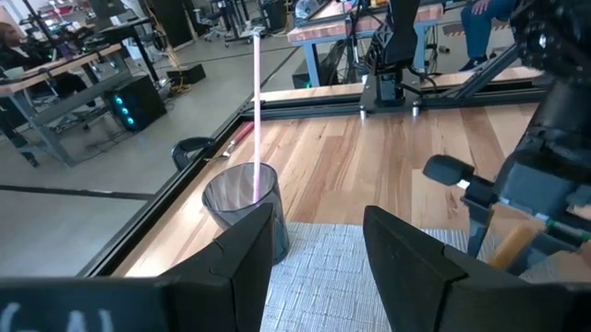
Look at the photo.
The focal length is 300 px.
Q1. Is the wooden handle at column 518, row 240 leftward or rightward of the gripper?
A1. Right for the wooden handle at column 518, row 240.

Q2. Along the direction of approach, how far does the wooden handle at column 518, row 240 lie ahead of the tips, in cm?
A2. About 15.0 cm.

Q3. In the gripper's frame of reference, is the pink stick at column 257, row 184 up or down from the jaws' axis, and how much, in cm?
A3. You'd move 9.0 cm down.

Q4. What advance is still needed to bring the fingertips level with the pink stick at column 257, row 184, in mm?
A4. Still 244 mm.

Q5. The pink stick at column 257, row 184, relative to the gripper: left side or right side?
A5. Left, as far as I can tell.

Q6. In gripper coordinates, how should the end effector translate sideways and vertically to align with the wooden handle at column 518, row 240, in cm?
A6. Go 20.3 cm right and 10.8 cm down.

